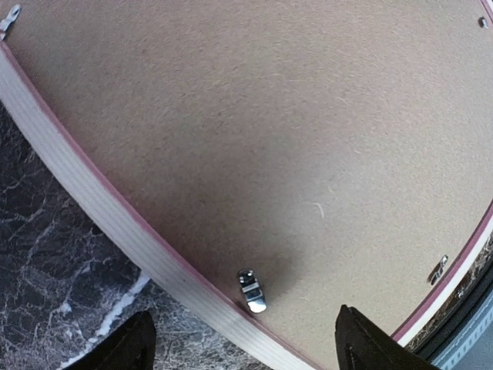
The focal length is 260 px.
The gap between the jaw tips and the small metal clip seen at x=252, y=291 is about one inch.
